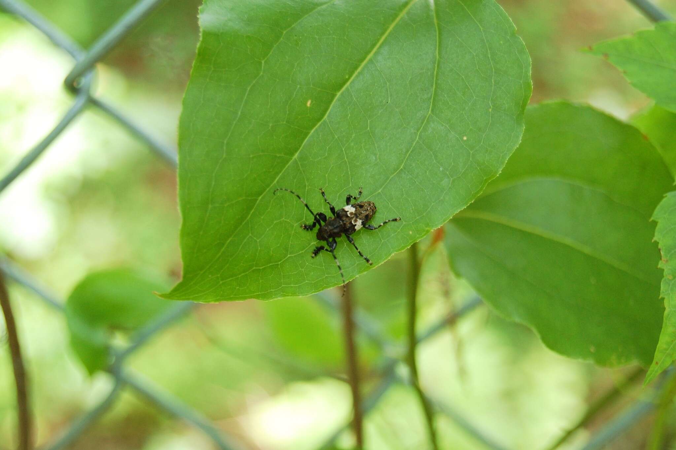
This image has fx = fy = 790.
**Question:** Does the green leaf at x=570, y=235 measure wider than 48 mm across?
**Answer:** no

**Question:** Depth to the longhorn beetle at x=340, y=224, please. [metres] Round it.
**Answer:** Somewhere near 0.09 m.

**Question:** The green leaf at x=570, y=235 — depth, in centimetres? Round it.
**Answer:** Around 9 cm.

